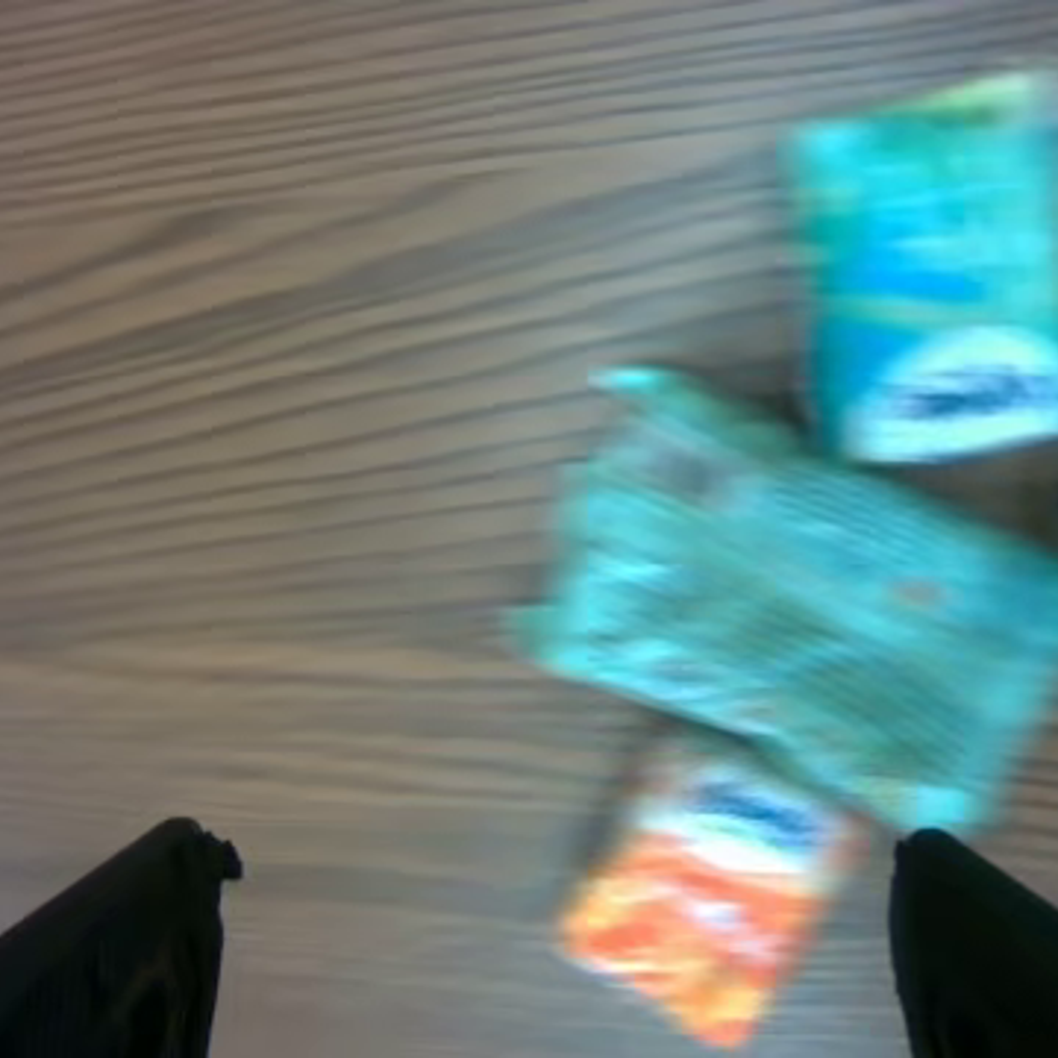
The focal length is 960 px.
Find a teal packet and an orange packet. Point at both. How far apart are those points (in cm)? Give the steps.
Teal packet: at (950, 371), depth ≈ 19.7 cm
Orange packet: at (695, 909), depth ≈ 23.2 cm
Offset in the image plane ≈ 13.5 cm
Depth offset = 23.2 - 19.7 = 3.5 cm
Distance = sqrt(offset in the image plane^2 + depth offset^2) = sqrt(13.5^2 + 3.5^2) = 13.9 cm
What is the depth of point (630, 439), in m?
0.222
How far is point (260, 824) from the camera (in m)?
0.288
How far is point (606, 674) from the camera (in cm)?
23.0
